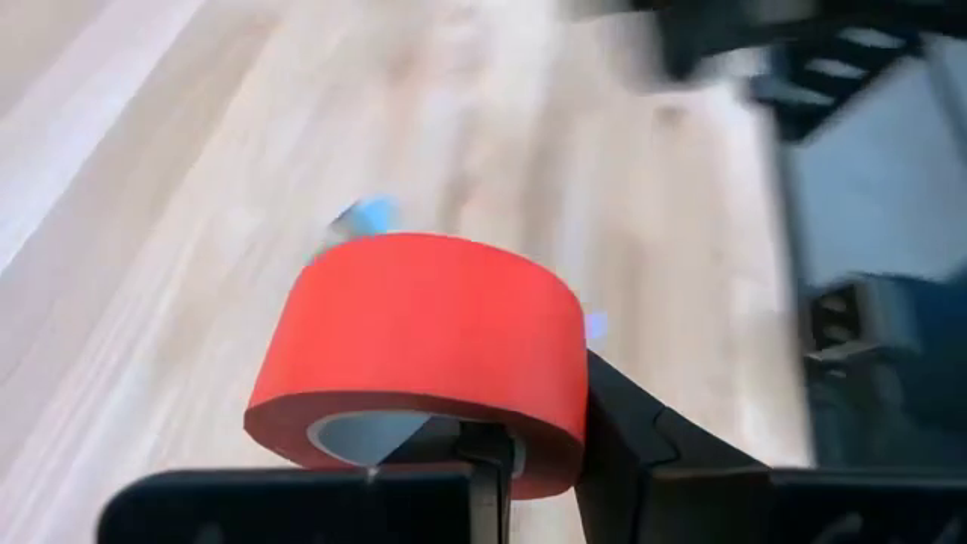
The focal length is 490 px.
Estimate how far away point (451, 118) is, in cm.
32.2
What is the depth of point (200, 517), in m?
0.037
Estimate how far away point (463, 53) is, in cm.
35.2
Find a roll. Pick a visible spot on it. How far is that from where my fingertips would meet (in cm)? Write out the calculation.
Where the fingertips would meet: at (532, 362), depth ≈ 11.0 cm
Roll: at (431, 327), depth ≈ 6.5 cm
Ahead = object depth - fingertip depth = 6.5 - 11.0 = -4.5 cm
Right of the fingertips ≈ -1.8 cm
Down from the fingertips ≈ -1.2 cm
Total distance = √(ahead² + right² + down²) = √((-4.5)² + (-1.8)² + (-1.2)²) = 5.0 cm
